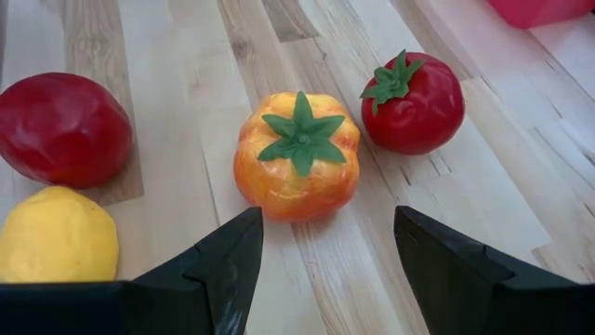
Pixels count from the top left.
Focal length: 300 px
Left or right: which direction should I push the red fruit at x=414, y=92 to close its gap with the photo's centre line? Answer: left
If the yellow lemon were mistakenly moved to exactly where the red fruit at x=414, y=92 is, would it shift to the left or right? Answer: right
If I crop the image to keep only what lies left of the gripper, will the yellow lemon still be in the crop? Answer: yes
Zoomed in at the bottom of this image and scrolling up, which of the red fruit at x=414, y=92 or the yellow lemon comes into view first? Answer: the yellow lemon
